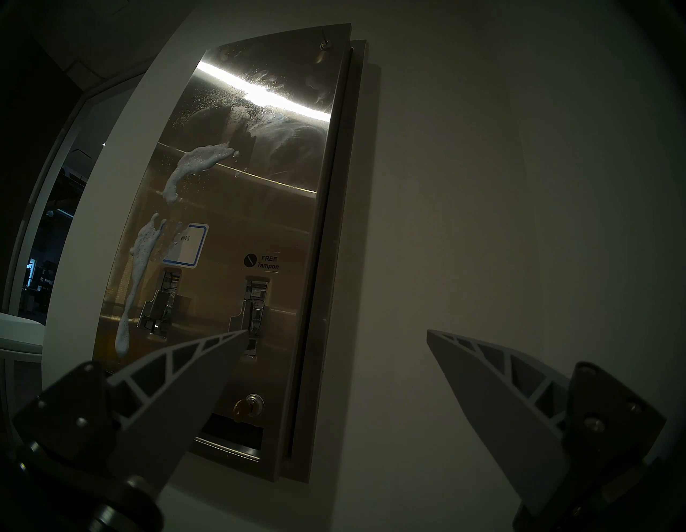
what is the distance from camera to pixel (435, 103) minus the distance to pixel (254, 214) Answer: ~6.9 cm.
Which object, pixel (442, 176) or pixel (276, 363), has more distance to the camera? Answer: Pixel (442, 176).
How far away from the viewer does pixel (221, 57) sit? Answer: ~43.7 cm.
